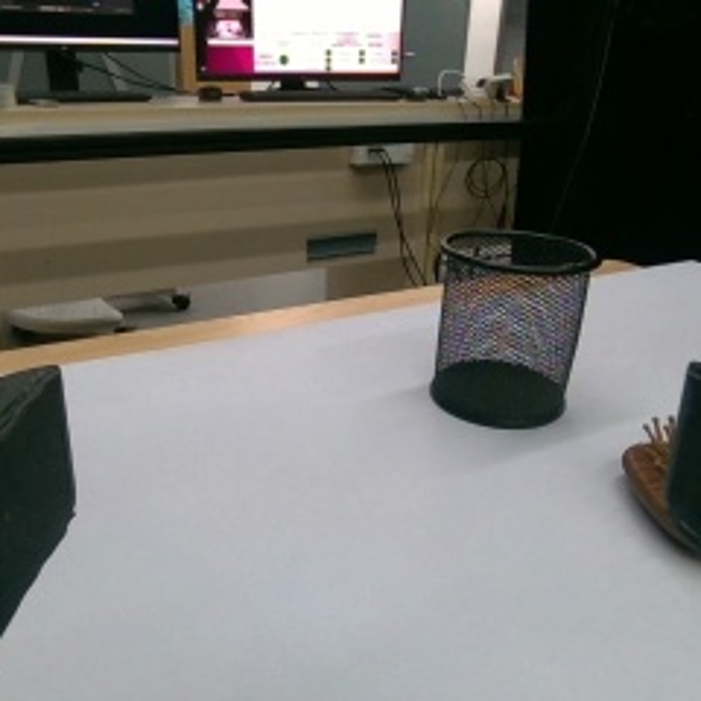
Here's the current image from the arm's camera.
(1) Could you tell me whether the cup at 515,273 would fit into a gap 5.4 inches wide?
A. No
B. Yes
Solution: B
